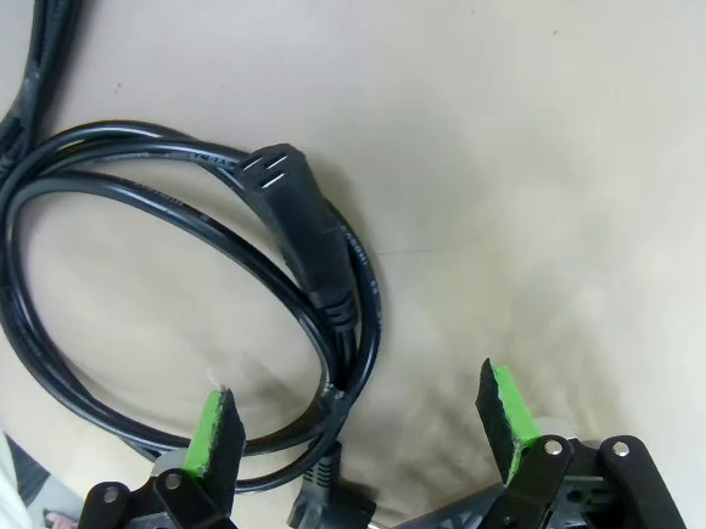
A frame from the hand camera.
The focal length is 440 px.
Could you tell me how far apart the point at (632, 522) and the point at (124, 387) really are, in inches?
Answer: Best guess: 7.6 inches.
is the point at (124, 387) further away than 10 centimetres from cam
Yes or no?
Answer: yes
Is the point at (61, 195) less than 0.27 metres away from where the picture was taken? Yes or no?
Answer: yes
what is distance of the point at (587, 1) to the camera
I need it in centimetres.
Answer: Maybe 10.6 centimetres.
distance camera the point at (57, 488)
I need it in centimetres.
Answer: Around 171.8 centimetres.
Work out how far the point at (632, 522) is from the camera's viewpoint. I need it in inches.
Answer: The depth is 2.7 inches.
